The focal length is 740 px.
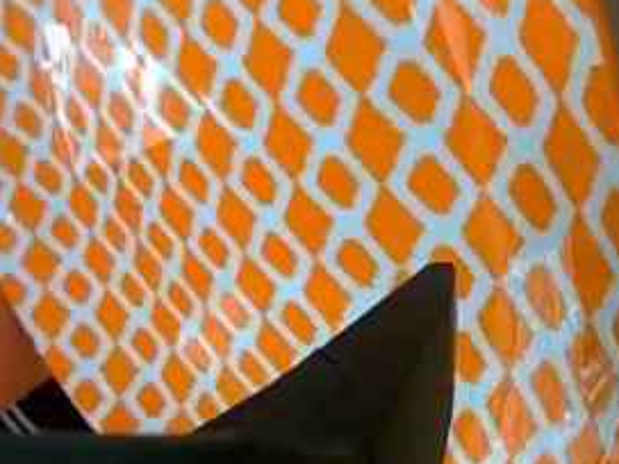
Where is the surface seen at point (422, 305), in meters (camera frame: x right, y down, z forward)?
(0.014, 0.009, 0.091)

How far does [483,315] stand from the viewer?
12.3 cm

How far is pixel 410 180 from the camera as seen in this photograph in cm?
13.0

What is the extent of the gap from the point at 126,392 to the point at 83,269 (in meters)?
0.034

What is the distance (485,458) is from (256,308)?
0.062 metres

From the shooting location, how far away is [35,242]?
21.7 centimetres

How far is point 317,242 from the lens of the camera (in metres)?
0.150

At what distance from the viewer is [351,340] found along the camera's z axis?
81mm

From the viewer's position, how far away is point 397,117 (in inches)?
5.00

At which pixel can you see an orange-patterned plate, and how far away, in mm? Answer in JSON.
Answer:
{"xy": [246, 105], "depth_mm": 152}

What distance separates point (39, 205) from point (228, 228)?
0.068m

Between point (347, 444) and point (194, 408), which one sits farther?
point (194, 408)

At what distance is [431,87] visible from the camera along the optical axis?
0.391ft

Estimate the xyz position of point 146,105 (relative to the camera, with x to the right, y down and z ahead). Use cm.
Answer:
(-3.5, -2.9, 17.5)

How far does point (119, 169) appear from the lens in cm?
19.0

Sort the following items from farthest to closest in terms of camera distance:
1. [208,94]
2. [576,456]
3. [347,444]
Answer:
1. [208,94]
2. [576,456]
3. [347,444]

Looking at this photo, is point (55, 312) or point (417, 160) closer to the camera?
point (417, 160)

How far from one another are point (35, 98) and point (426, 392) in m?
0.151
